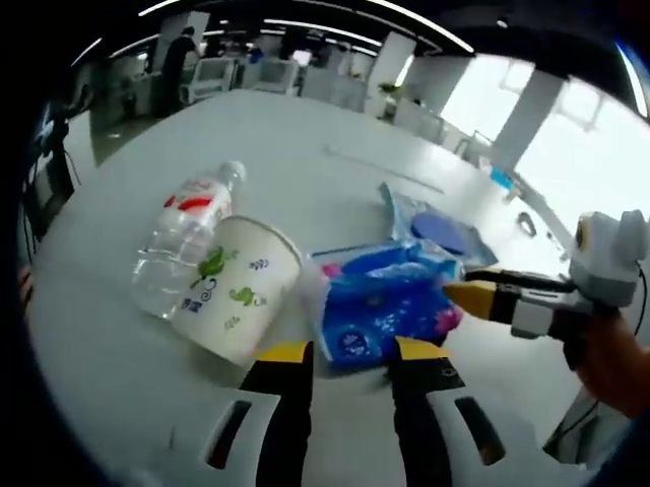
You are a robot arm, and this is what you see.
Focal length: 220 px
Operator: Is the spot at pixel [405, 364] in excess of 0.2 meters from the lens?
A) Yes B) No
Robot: B
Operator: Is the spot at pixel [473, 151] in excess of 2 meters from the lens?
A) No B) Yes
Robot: A
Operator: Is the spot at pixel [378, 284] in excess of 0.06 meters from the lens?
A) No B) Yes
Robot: B
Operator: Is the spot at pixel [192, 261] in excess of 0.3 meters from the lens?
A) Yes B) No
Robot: B
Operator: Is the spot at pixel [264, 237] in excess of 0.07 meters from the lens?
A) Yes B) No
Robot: A
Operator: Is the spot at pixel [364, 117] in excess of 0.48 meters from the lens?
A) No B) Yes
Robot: B
